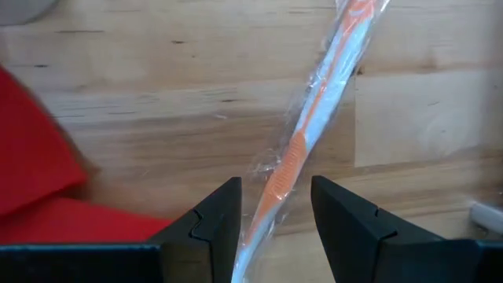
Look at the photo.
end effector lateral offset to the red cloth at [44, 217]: Left by 98 millimeters
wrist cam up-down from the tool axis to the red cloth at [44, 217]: Down by 11 millimeters
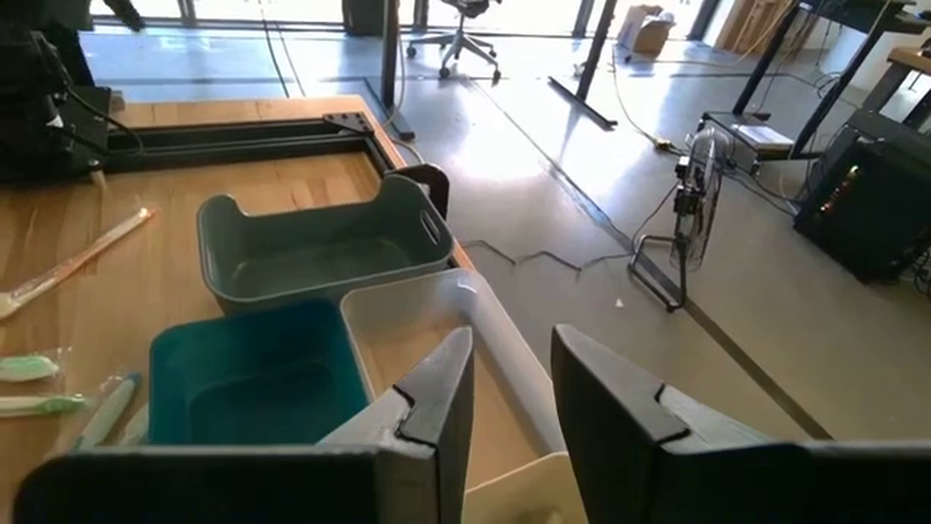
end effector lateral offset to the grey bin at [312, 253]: Left by 180 millimeters
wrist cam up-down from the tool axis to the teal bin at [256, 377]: Down by 167 millimeters
